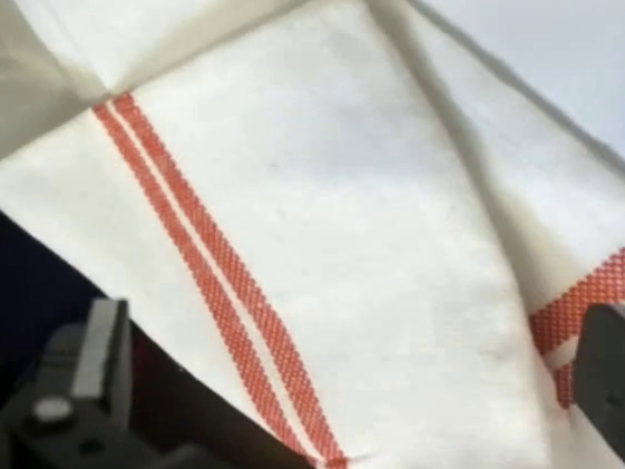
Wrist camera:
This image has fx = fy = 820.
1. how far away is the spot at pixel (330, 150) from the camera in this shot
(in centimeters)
Depth: 20.8 cm.
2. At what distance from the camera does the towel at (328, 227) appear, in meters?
The towel at (328, 227) sits about 0.226 m away.
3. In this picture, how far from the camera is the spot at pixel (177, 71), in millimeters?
The camera is 217 mm from the spot at pixel (177, 71).
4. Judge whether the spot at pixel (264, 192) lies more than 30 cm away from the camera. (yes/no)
No.
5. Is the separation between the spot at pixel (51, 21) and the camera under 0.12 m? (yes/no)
No.
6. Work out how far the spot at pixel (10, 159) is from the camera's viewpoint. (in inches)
It's 9.5 in away.
